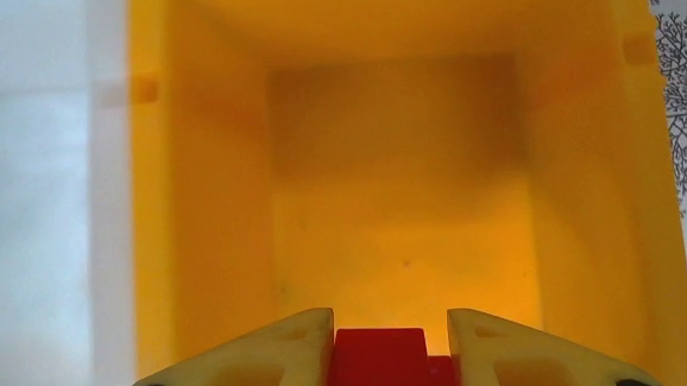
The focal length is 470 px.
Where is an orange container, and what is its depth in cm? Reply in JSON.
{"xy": [397, 127], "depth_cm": 17.8}
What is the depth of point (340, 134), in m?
0.18
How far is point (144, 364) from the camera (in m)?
0.10
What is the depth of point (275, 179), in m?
0.18
